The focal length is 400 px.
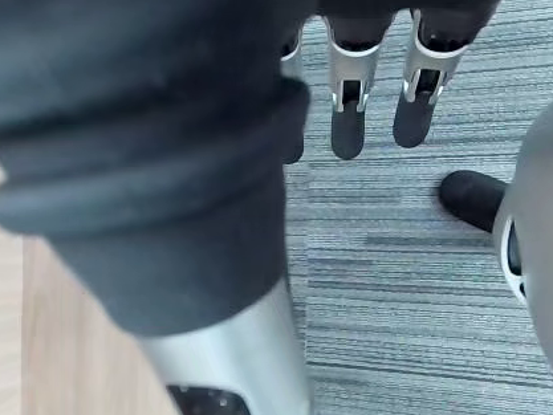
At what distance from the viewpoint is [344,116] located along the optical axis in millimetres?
185

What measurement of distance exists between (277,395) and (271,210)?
0.032 metres

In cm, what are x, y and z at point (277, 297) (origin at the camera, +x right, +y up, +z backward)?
(0.0, -1.4, -6.2)

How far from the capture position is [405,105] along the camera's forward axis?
0.548ft

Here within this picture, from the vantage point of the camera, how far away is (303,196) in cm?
62.9

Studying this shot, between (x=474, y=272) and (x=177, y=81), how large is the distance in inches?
22.63

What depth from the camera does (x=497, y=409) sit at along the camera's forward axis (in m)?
0.507

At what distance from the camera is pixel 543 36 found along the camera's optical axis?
1.757 feet

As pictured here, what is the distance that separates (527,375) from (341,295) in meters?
0.272

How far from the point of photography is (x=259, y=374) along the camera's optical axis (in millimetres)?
62

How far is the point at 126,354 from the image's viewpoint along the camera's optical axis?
2.061 ft

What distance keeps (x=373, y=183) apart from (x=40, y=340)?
603 mm

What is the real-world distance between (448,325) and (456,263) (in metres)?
0.089

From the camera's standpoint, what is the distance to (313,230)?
2.027ft

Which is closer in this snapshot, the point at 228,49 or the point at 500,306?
the point at 228,49

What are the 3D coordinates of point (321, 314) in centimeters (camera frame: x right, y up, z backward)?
(6.9, -16.5, -60.1)

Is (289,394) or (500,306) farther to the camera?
(500,306)

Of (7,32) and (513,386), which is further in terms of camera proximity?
(513,386)

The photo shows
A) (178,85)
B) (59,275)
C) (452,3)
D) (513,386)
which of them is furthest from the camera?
(59,275)

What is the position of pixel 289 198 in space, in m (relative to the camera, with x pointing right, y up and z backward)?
(0.021, 0.014, -0.638)

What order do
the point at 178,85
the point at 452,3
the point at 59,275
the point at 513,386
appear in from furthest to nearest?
the point at 59,275 → the point at 513,386 → the point at 452,3 → the point at 178,85

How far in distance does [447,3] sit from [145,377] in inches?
25.95

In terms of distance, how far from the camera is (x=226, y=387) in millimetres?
62
